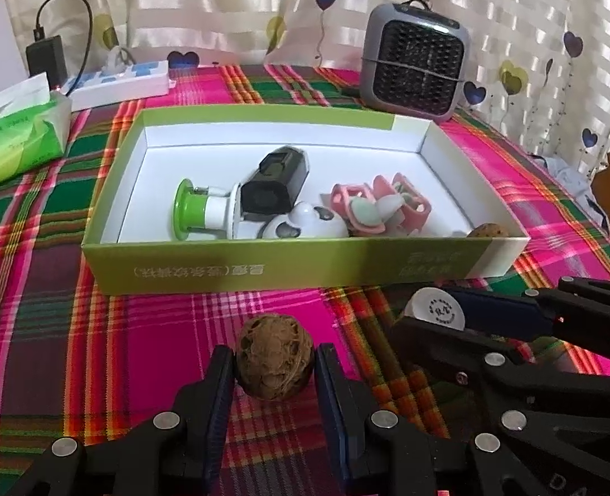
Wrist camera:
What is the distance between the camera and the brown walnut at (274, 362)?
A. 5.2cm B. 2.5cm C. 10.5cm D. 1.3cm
C
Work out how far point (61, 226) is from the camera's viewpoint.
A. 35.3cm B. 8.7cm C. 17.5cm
C
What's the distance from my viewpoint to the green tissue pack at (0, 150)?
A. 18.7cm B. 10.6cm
A
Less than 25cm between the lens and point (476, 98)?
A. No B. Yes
A
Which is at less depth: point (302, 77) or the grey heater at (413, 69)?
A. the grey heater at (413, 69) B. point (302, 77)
A
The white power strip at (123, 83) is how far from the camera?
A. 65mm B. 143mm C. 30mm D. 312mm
D
